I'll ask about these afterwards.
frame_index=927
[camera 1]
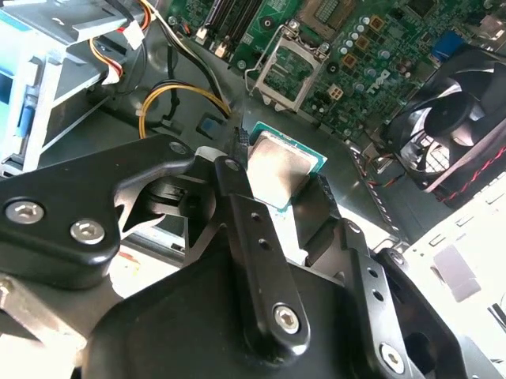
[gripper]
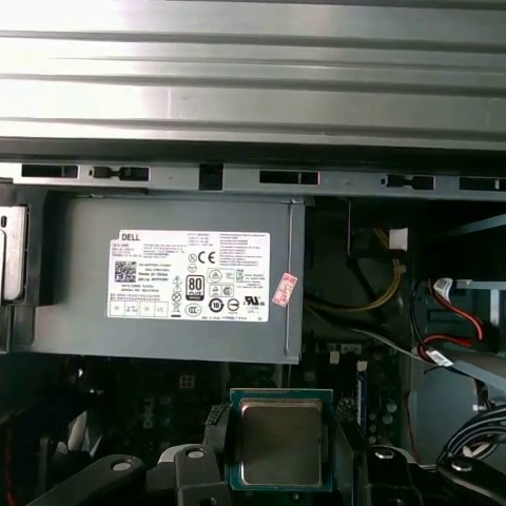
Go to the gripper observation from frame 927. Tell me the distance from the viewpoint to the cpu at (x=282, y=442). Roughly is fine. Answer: 150 mm
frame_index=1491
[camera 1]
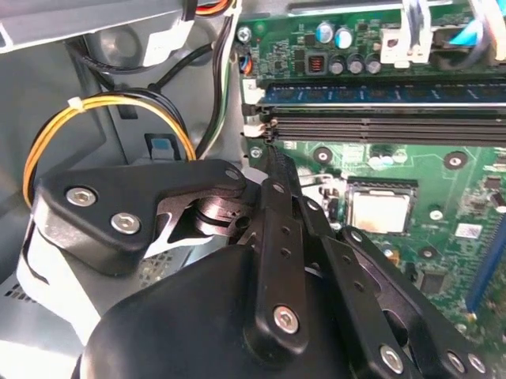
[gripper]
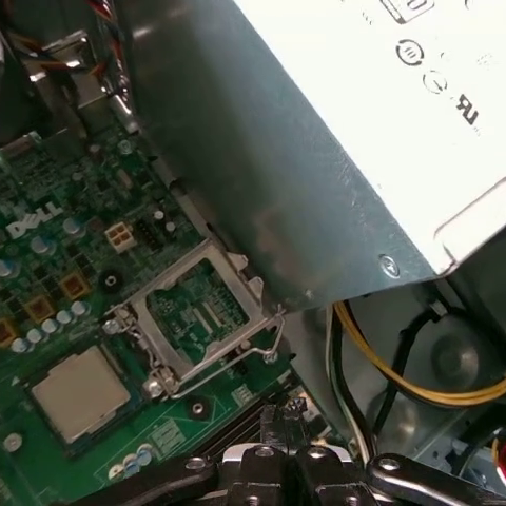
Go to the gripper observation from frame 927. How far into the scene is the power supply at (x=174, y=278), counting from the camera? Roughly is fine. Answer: 201 mm
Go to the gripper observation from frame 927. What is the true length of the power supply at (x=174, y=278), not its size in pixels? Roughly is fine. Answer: 117 mm
